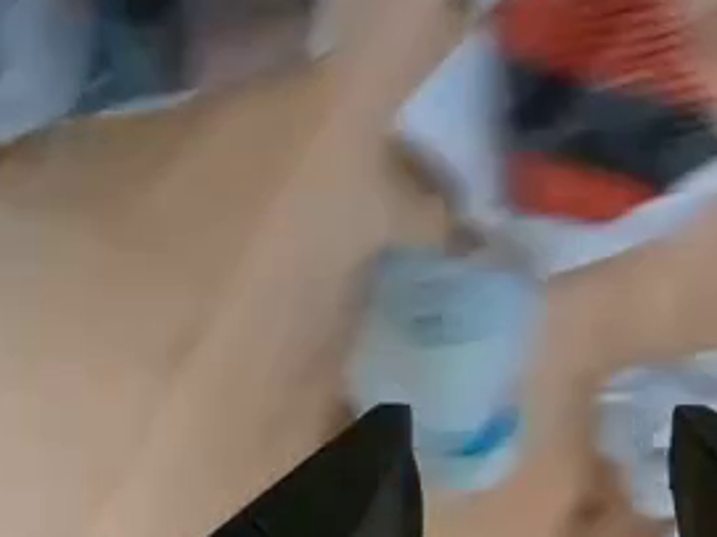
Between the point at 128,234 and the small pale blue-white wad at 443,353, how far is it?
It's about 3.1 in.
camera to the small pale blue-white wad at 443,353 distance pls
Approximately 6.4 in.
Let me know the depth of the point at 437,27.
It's 8.1 in away.
